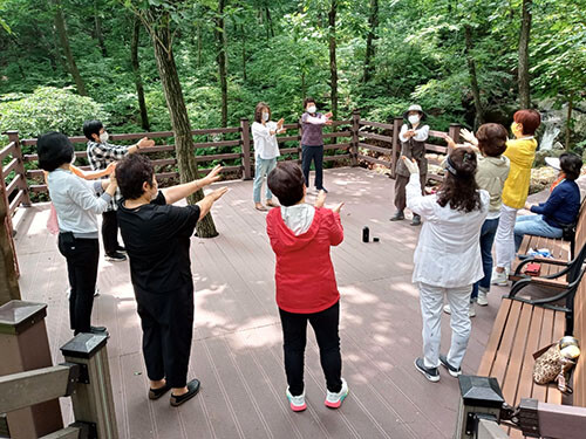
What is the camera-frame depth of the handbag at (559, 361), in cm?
259.6
